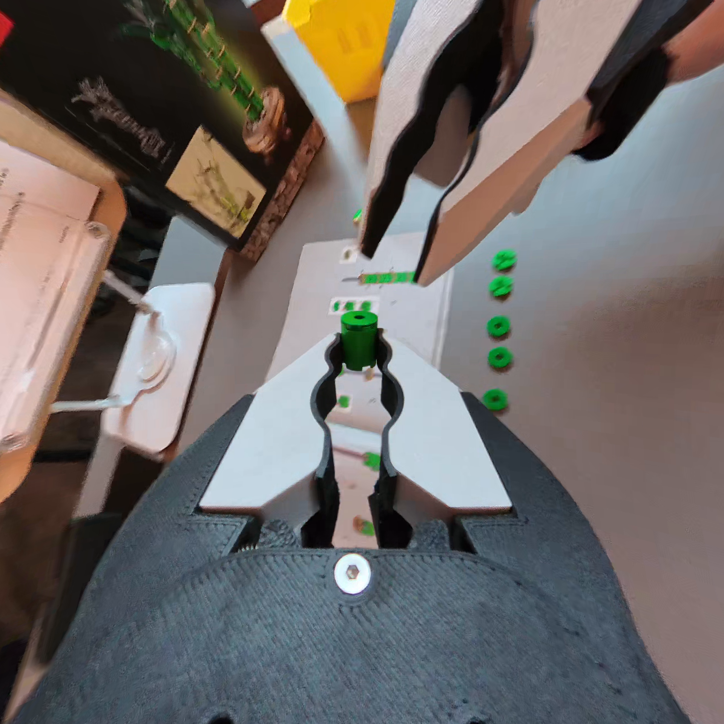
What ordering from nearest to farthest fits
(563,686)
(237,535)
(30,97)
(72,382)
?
(563,686) → (237,535) → (30,97) → (72,382)

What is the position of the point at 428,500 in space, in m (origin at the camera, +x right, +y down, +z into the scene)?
(0.014, 0.030, 0.065)

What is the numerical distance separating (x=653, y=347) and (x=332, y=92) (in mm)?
465

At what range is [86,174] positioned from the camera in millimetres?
280

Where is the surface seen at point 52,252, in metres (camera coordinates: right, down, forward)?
(-0.269, -0.095, 0.263)

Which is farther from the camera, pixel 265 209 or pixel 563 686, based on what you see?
pixel 265 209

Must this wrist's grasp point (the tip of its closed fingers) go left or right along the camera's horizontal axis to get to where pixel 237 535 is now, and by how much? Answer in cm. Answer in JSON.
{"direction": "left", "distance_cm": 2.4}

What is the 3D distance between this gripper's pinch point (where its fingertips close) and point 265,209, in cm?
29.1

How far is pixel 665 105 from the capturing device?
225 mm

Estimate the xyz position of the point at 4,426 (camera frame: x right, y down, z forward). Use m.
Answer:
(-0.285, 0.052, 0.242)

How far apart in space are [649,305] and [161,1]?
419 mm

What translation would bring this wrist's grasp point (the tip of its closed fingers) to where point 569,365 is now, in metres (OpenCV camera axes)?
(0.144, 0.017, 0.057)

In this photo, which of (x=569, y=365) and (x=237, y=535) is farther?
(x=569, y=365)

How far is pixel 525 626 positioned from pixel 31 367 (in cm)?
36.9

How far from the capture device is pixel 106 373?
1.886m

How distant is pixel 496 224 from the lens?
0.103 meters

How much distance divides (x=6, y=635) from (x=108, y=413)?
7.987 ft

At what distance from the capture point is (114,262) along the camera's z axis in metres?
1.482

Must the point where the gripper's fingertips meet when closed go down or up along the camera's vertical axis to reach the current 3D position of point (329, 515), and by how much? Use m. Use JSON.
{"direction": "down", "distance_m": 0.141}

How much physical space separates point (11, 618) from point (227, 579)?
286.4cm

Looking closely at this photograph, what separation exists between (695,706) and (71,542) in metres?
0.497

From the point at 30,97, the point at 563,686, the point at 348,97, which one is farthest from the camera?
the point at 348,97

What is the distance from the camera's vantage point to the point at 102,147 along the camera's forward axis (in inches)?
9.50

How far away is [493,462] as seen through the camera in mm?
73

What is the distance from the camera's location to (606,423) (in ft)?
0.634

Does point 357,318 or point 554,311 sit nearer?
point 357,318

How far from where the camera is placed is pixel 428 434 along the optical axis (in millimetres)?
80
